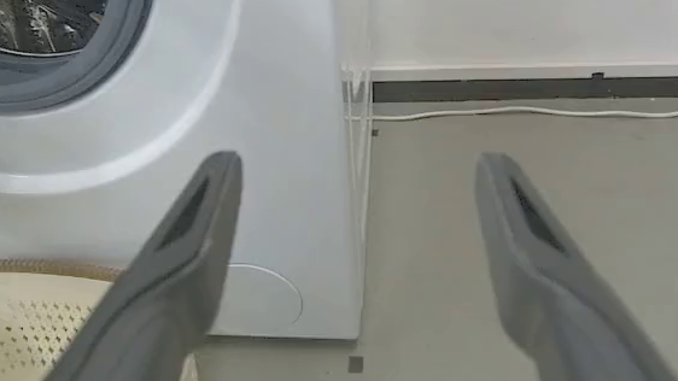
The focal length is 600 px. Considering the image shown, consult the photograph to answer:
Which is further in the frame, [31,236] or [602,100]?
[602,100]

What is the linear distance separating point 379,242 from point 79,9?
0.49 meters

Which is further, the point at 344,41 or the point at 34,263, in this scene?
the point at 34,263

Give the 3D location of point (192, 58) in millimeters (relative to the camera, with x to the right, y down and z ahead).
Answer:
(-119, -107, 472)

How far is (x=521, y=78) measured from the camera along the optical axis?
3.328ft

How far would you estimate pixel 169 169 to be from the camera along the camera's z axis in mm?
523

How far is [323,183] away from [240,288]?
6.47 inches

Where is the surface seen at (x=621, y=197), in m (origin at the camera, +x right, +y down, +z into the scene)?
(0.405, 0.009, 0.845)

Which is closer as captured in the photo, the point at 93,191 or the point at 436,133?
the point at 93,191

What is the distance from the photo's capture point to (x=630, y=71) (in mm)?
983

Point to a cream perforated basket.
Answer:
(57, 346)

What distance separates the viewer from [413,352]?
68.0 cm

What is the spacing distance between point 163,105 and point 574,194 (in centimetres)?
61.2

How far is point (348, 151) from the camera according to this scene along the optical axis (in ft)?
1.67

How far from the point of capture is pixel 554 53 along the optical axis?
98.7cm

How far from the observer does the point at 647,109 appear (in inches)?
39.22

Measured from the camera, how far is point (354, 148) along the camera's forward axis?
564 millimetres

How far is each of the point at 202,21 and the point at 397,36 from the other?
600 millimetres
